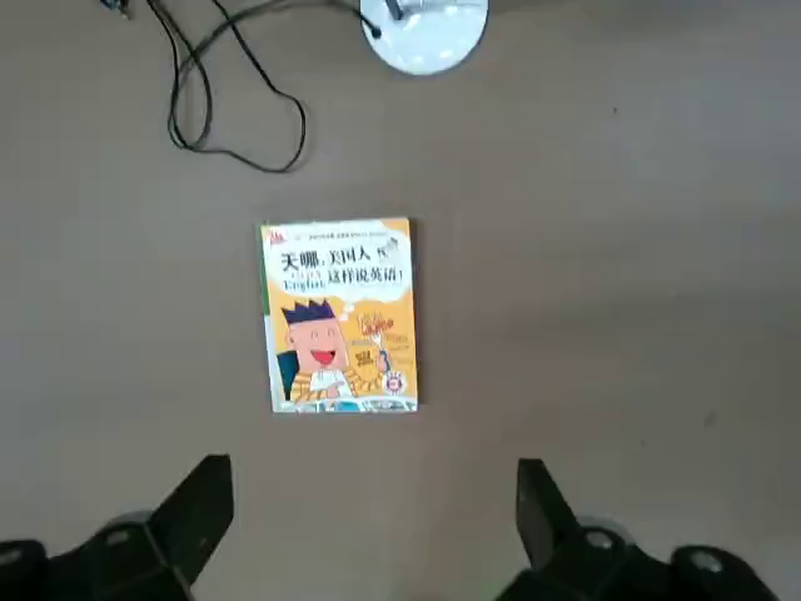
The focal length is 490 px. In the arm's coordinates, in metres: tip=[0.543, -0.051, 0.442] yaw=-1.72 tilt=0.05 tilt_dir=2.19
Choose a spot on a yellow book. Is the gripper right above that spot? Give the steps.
Yellow book: at (339, 314)
Spot straight below the gripper: (415, 290)
Offset right in the picture ≈ -0.089 m
Offset up in the picture ≈ -0.027 m
Picture right, in the arm's axes = (cos(yaw), sin(yaw)) = (cos(-1.72), sin(-1.72)) = (-0.149, -0.989)
Picture up, in the arm's axes = (-sin(yaw), cos(yaw)) = (0.989, -0.149)
Move = offset right × picture right + offset up × picture up = -0.089 × (-0.149, -0.989) + (-0.027) × (0.989, -0.149) = (-0.013, 0.092) m
Target = tip + move = (0.543, -0.051) + (-0.013, 0.092) = (0.530, 0.041) m
Distance to move = √((-0.013)² + 0.092²) = 0.093 m
Lined up (within 0.02 m)? 0.093 ≥ 0.02, so no
